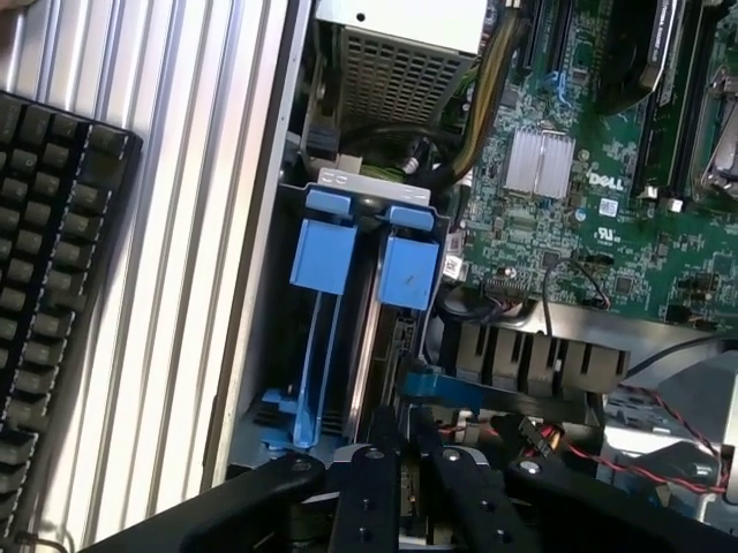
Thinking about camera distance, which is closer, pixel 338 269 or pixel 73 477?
pixel 338 269

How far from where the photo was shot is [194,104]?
32.7cm

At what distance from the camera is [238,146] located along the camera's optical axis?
330 mm

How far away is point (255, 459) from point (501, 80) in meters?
0.221

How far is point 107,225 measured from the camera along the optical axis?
30.6 centimetres

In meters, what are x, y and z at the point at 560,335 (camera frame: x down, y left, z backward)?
(0.041, -0.144, -0.339)

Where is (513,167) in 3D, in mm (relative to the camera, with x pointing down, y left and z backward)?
(-79, -101, -313)

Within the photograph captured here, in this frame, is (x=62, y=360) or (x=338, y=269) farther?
(x=62, y=360)

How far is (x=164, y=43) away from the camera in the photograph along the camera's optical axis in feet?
1.062

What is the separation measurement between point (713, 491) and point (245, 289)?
0.206 metres

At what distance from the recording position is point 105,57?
32.0 centimetres

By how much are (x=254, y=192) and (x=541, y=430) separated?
190 mm

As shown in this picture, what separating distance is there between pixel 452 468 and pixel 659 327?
31.5 cm

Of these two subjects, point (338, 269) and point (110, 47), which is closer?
point (338, 269)

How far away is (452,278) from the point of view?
0.262m

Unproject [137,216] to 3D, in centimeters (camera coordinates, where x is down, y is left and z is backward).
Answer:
(-4.7, 16.6, -32.5)

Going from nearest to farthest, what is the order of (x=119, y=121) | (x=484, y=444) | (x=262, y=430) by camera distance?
(x=262, y=430) < (x=484, y=444) < (x=119, y=121)

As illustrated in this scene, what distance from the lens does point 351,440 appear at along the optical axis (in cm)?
18.9

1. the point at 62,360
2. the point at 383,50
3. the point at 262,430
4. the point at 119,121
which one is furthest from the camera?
the point at 119,121

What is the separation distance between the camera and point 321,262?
17.6cm

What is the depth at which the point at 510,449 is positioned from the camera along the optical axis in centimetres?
23.4

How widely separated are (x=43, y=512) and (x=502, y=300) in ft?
1.196

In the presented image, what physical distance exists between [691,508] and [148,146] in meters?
0.378
